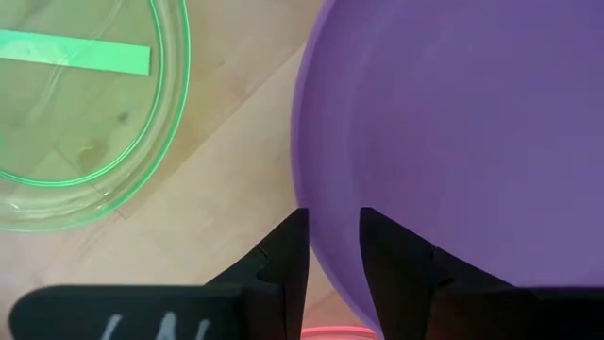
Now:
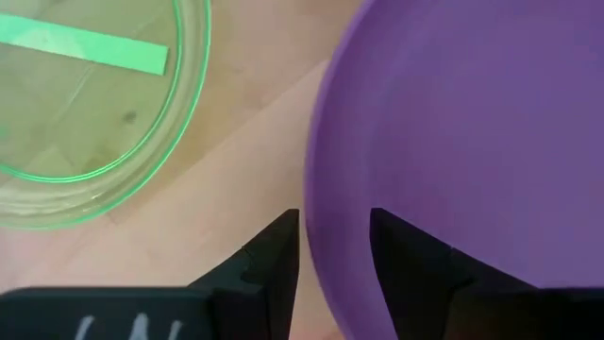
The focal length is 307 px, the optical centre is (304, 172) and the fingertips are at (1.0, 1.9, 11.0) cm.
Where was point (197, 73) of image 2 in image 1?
[182, 69]
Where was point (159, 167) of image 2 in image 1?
[158, 163]
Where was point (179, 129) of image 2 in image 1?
[172, 125]
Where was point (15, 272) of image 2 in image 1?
[37, 271]
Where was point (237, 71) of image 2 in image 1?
[219, 64]
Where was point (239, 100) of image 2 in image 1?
[224, 92]
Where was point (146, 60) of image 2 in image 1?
[130, 62]
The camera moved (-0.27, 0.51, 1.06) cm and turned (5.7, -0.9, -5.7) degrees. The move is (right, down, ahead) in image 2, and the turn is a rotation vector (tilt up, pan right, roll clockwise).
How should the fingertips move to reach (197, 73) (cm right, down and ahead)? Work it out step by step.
In image 1: (182, 69)
Lens distortion: small
Corrected for the turn = (182, 69) rotated by (-5.7, 0.9, 5.7) degrees = (200, 92)
Parallax in y = 92 − 73 = 19 px
Pixels from centre = 92 − 172 = -80 px
Depth = (focal length × move down − pixels from centre × move ahead) / parallax = (307 × 0.51 − (-80) × 1.06) / 19 = (156.57 − (-84.8)) / 19 = 241.37 / 19 = 12.7 cm
Right of the camera = (x − centre x) × depth / focal length = (197 − 304) × 12.7 / 307 = -4.4 cm
Down from the camera = (y − centre y) × depth / focal length = (73 − 172) × 12.7 / 307 = -4.1 cm
From the fingertips = (right, down, depth) − fingertips = (-4.4, -4.1, 12.7) − (1.0, 1.9, 11.0) = (-5.4, -6.0, 1.7) cm
Is that point where the fingertips would close? no
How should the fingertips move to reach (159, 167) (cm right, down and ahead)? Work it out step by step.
In image 1: (158, 163)
Lens distortion: small
Corrected for the turn = (158, 163) rotated by (-5.7, 0.9, 5.7) degrees = (164, 179)
Parallax in y = 179 − 167 = 12 px
Pixels from centre = 179 − 172 = 7 px
Depth = (focal length × move down − pixels from centre × move ahead) / parallax = (307 × 0.51 − 7 × 1.06) / 12 = (156.57 − 7.42) / 12 = 149.15 / 12 = 12.4 cm
Right of the camera = (x − centre x) × depth / focal length = (159 − 304) × 12.4 / 307 = -5.9 cm
Down from the camera = (y − centre y) × depth / focal length = (167 − 172) × 12.4 / 307 = -0.2 cm
From the fingertips = (right, down, depth) − fingertips = (-5.9, -0.2, 12.4) − (1.0, 1.9, 11.0) = (-6.9, -2.1, 1.4) cm
Is that point where the fingertips would close? no
